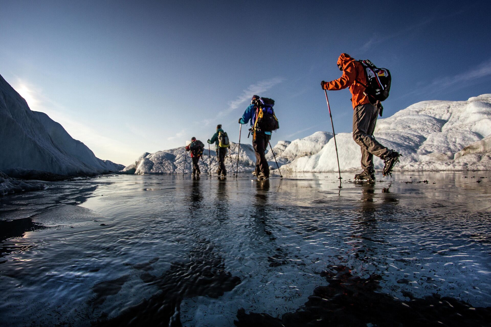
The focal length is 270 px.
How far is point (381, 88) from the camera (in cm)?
361.5
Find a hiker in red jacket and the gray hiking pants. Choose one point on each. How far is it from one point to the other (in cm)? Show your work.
Hiker in red jacket: pixel (363, 117), depth: about 376.5 cm
Gray hiking pants: pixel (366, 133), depth: about 381.8 cm
Difference across the image: about 23.2 cm
Depth difference = 381.8 - 376.5 = 5.3 cm
Total distance = sqrt(difference across the image^2 + depth difference^2) = sqrt(23.2^2 + 5.3^2) = 23.8 cm
